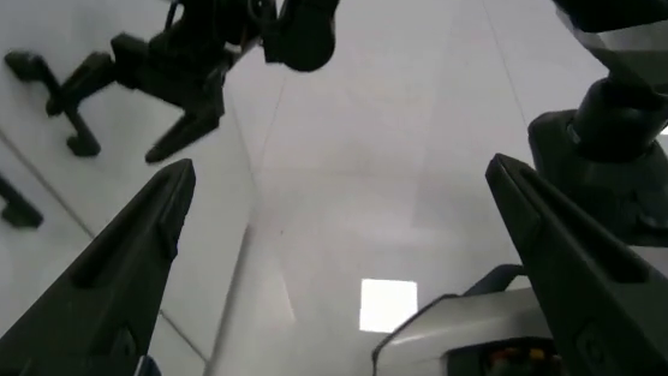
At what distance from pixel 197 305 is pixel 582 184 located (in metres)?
0.57

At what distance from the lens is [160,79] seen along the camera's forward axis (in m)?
0.34

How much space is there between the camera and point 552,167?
20.87 inches

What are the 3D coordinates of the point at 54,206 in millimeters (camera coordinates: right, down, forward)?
(-248, 16, 336)

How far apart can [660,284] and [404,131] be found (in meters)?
1.10

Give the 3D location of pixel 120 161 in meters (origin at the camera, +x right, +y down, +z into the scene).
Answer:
(-0.236, -0.029, 0.425)

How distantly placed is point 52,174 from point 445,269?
78.2cm

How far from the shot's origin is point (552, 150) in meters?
0.54

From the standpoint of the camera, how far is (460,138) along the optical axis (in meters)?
1.16

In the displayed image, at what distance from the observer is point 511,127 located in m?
1.20

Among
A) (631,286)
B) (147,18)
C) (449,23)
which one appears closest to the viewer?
(631,286)

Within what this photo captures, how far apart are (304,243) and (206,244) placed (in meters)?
0.32

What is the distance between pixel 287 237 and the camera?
939mm

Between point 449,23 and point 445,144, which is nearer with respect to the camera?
point 445,144

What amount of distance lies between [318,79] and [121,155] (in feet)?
3.10

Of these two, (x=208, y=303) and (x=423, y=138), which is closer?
(x=208, y=303)

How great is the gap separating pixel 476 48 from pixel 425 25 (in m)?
0.21

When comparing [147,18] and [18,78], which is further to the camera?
[147,18]

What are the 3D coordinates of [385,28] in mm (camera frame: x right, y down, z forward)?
(187, -595, 1487)

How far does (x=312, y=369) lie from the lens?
764mm

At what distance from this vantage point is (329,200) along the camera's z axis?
1004 millimetres

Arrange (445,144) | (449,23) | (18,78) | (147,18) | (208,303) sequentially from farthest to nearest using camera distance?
(449,23), (445,144), (208,303), (147,18), (18,78)

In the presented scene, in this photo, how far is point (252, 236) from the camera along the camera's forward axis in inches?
36.77
